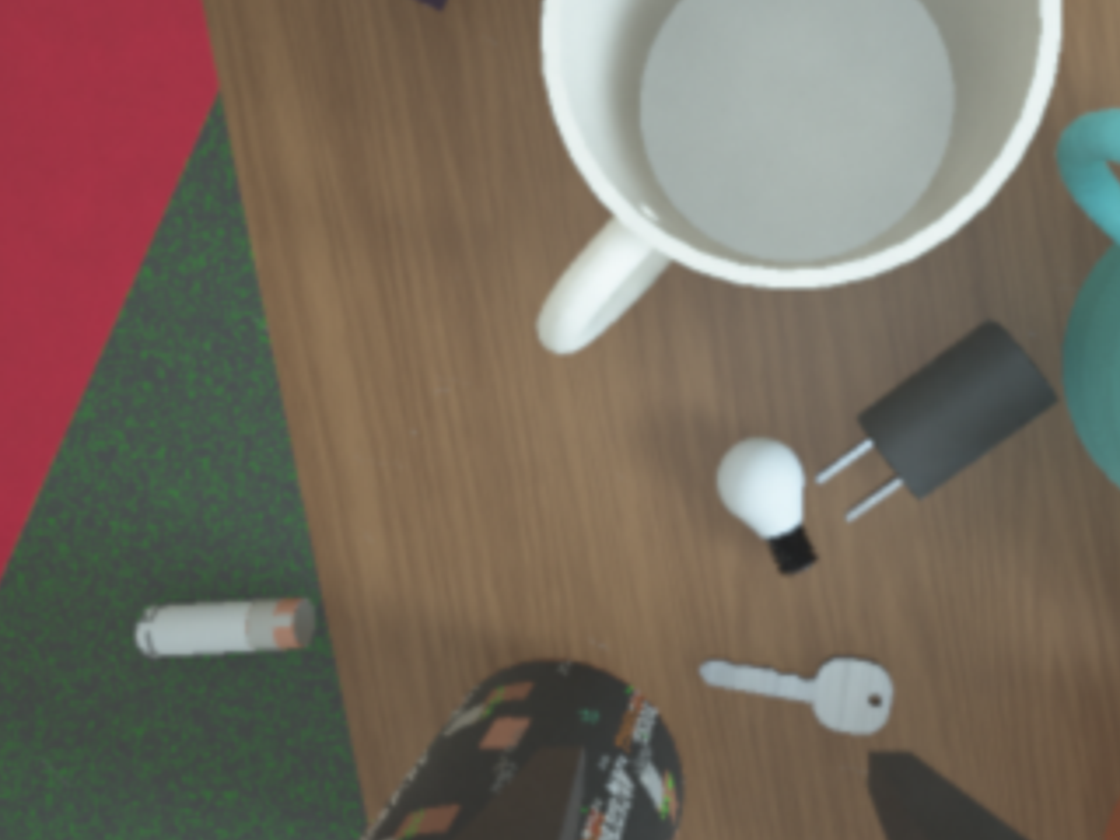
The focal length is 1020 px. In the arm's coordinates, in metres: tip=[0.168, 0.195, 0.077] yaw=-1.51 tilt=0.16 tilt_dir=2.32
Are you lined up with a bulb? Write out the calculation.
Bulb: pixel (768, 498)
Where the gripper would land: (757, 522)
Error right in the picture ≈ 0.004 m
Error up in the picture ≈ 0.013 m
Picture right, in the arm's axes = (cos(yaw), sin(yaw)) = (cos(-1.51), sin(-1.51)) = (0.061, -0.998)
Picture up, in the arm's axes = (-sin(yaw), cos(yaw)) = (0.998, 0.061)
Move = error right · picture right + error up · picture up = 0.004 · (0.061, -0.998) + 0.013 · (0.998, 0.061) = (0.013, -0.003) m
Target = tip + move = (0.168, 0.195) + (0.013, -0.003) = (0.181, 0.192) m
Distance to move = √(0.013² + (-0.003)²) = 0.013 m
Lined up (within 0.02 m)? 0.013 < 0.02, so yes
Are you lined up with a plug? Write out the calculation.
Plug: pixel (950, 414)
Where the gripper would land: (757, 522)
Error right in the picture ≈ 0.048 m
Error up in the picture ≈ 0.037 m
Picture right, in the arm's axes = (cos(yaw), sin(yaw)) = (cos(-1.51), sin(-1.51)) = (0.061, -0.998)
Picture up, in the arm's axes = (-sin(yaw), cos(yaw)) = (0.998, 0.061)
Move = error right · picture right + error up · picture up = 0.048 · (0.061, -0.998) + 0.037 · (0.998, 0.061) = (0.040, -0.046) m
Target = tip + move = (0.168, 0.195) + (0.040, -0.046) = (0.208, 0.149) m
Distance to move = √(0.040² + (-0.046)²) = 0.061 m
Lined up (within 0.02 m)? 0.061 ≥ 0.02, so no
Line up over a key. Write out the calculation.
Key: pixel (827, 687)
Where the gripper would land: (757, 522)
Error right in the picture ≈ 0.020 m
Error up in the picture ≈ -0.045 m
Picture right, in the arm's axes = (cos(yaw), sin(yaw)) = (cos(-1.51), sin(-1.51)) = (0.061, -0.998)
Picture up, in the arm's axes = (-sin(yaw), cos(yaw)) = (0.998, 0.061)
Move = error right · picture right + error up · picture up = 0.020 · (0.061, -0.998) + (-0.045) · (0.998, 0.061) = (-0.044, -0.023) m
Target = tip + move = (0.168, 0.195) + (-0.044, -0.023) = (0.124, 0.172) m
Distance to move = √((-0.044)² + (-0.023)²) = 0.050 m
Lined up already (within 0.02 m)? 0.050 ≥ 0.02, so no
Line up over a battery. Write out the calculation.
Battery: pixel (225, 628)
Where the gripper would land: (757, 522)
Error right in the picture ≈ -0.155 m
Error up in the picture ≈ -0.035 m
Picture right, in the arm's axes = (cos(yaw), sin(yaw)) = (cos(-1.51), sin(-1.51)) = (0.061, -0.998)
Picture up, in the arm's axes = (-sin(yaw), cos(yaw)) = (0.998, 0.061)
Move = error right · picture right + error up · picture up = -0.155 · (0.061, -0.998) + (-0.035) · (0.998, 0.061) = (-0.044, 0.153) m
Target = tip + move = (0.168, 0.195) + (-0.044, 0.153) = (0.124, 0.348) m
Distance to move = √((-0.044)² + 0.153²) = 0.159 m
Lined up already (within 0.02 m)? 0.159 ≥ 0.02, so no
